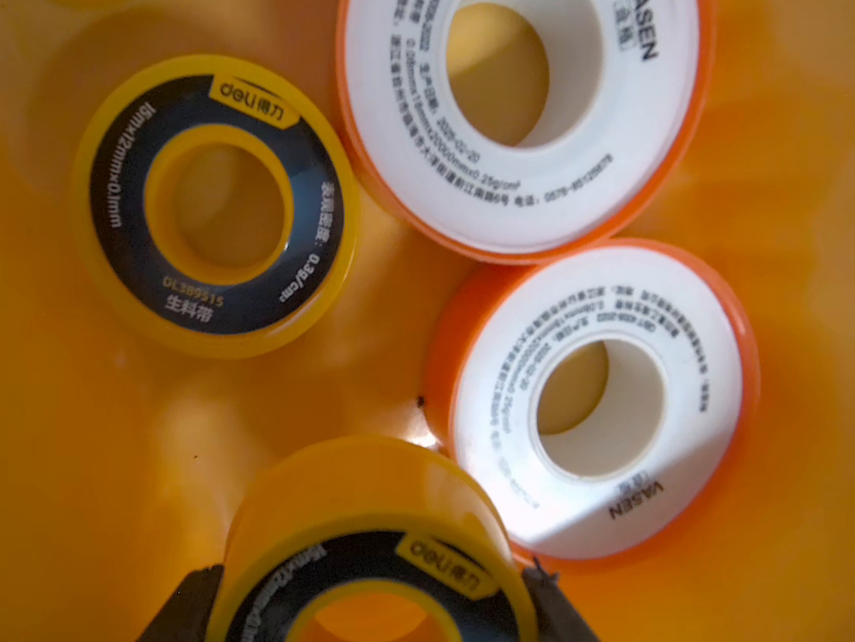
[INFO] the black-faced yellow tape spool at 196,103 width estimate: 53 millimetres
[INFO] depth reading for the black-faced yellow tape spool at 196,103: 97 millimetres
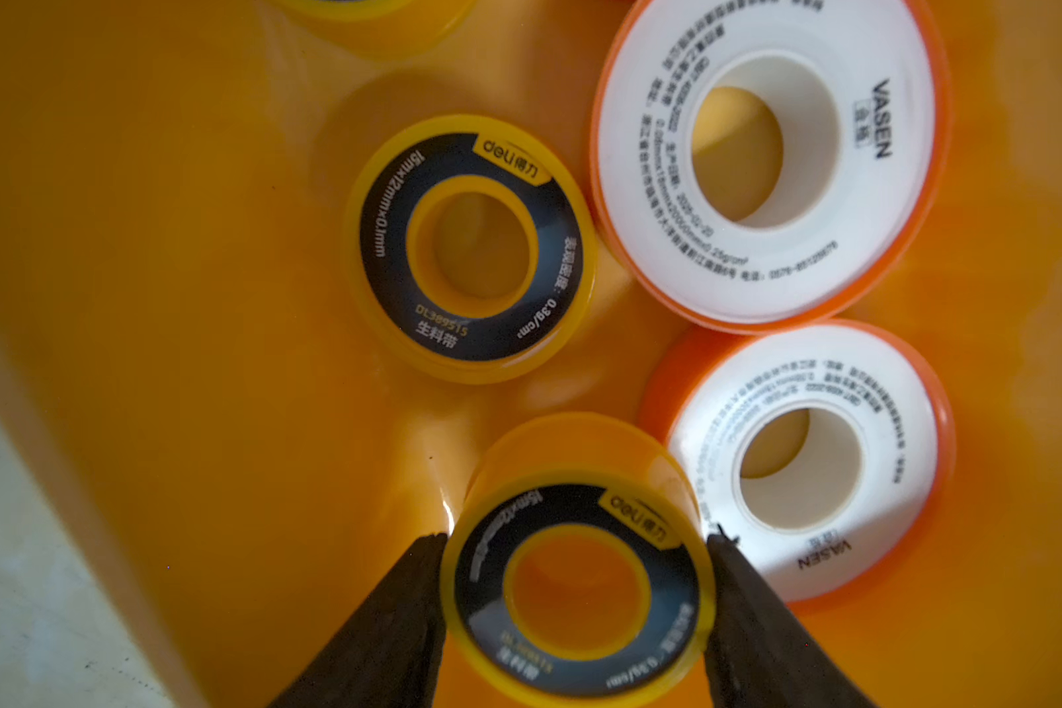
[INFO] depth reading for the black-faced yellow tape spool at 475,340: 96 millimetres
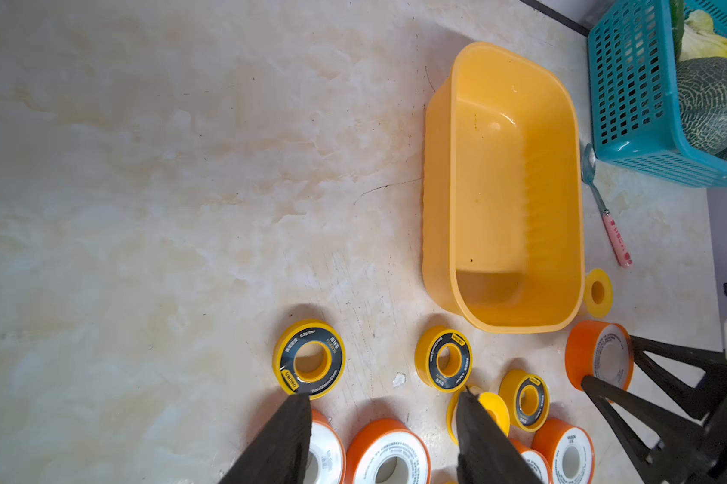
[INFO] depth reading for the matching spool at 441,341: 266 millimetres
